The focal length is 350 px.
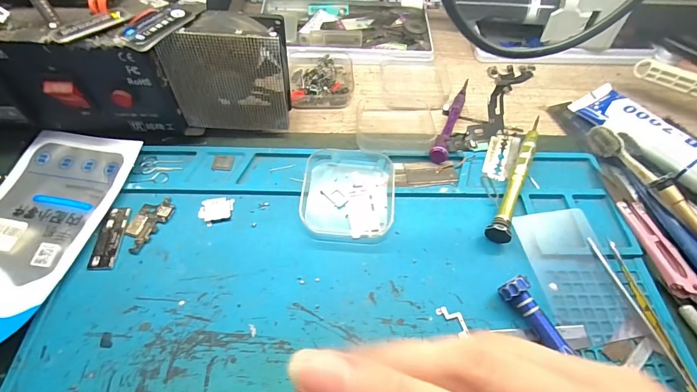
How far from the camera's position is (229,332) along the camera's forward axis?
0.203 m

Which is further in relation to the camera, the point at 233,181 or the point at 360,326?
the point at 233,181

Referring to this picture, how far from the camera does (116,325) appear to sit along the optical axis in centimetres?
20.2

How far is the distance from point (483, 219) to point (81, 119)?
11.86 inches

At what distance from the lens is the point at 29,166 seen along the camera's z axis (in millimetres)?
258

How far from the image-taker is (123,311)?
0.206 m

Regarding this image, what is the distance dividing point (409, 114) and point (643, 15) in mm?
424

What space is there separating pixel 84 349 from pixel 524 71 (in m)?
0.412

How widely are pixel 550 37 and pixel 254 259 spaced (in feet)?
1.092

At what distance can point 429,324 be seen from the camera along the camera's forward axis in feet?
0.688

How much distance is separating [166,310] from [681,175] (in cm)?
37.2

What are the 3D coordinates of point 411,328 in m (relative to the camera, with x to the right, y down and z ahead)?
(0.037, 0.078, 0.208)

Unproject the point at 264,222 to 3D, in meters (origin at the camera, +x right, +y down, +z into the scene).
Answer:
(-0.058, 0.018, 0.243)

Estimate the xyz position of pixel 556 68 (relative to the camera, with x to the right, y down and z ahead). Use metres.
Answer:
(0.208, -0.128, 0.353)

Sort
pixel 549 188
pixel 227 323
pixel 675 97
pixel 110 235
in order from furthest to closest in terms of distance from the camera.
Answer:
pixel 675 97 > pixel 549 188 > pixel 110 235 > pixel 227 323

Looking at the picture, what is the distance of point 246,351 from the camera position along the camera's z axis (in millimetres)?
199

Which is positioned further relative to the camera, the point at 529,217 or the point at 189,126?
the point at 189,126

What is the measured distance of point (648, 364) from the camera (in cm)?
20.2

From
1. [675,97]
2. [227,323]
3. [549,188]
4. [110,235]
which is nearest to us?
[227,323]

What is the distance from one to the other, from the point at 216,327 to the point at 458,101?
260 mm

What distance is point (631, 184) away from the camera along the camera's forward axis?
0.271 metres

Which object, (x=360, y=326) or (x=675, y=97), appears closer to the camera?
(x=360, y=326)

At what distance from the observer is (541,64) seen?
356 mm
